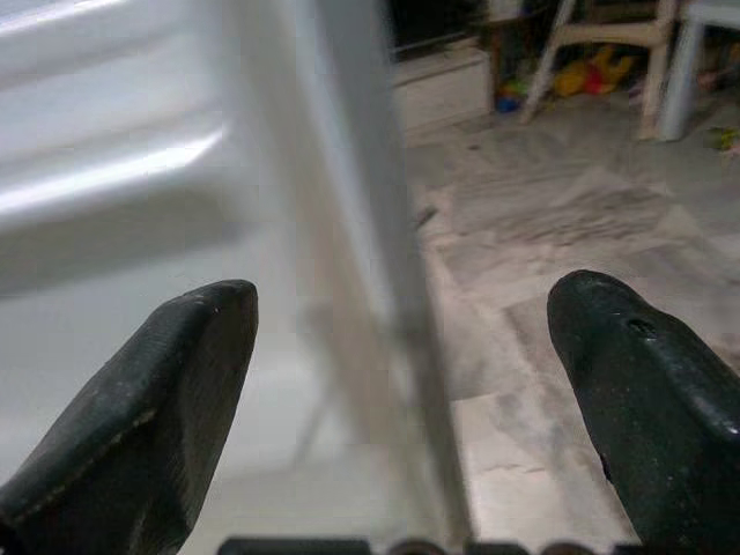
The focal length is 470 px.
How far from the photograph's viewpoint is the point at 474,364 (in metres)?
1.058

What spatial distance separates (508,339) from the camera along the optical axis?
1090 millimetres

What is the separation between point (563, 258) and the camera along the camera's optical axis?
4.149 ft

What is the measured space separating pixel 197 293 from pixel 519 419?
0.972 m

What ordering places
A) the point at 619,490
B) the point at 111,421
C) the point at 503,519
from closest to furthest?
the point at 111,421 < the point at 619,490 < the point at 503,519

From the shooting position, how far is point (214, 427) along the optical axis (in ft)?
0.256

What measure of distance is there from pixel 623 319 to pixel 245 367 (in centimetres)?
7.1

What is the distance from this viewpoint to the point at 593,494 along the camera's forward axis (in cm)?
83.7

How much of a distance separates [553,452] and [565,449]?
0.025 meters

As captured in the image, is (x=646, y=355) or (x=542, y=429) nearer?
(x=646, y=355)

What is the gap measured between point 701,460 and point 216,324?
2.79 inches

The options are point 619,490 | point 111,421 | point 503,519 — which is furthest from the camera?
point 503,519

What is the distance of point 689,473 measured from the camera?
0.200ft

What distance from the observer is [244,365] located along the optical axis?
0.314ft

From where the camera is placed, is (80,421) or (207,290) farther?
(207,290)

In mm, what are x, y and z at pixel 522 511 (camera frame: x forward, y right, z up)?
(838, 262, -420)

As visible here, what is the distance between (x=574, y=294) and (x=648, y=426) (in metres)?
0.031

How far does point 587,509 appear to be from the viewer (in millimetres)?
823

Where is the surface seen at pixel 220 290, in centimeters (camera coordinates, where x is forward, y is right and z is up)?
(8.7, -2.8, -0.3)

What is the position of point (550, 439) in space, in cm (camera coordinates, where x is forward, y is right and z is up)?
(91.4, 34.2, -31.8)

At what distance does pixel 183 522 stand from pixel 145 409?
0.074 ft

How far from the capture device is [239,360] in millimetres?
91

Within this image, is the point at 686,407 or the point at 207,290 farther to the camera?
the point at 207,290
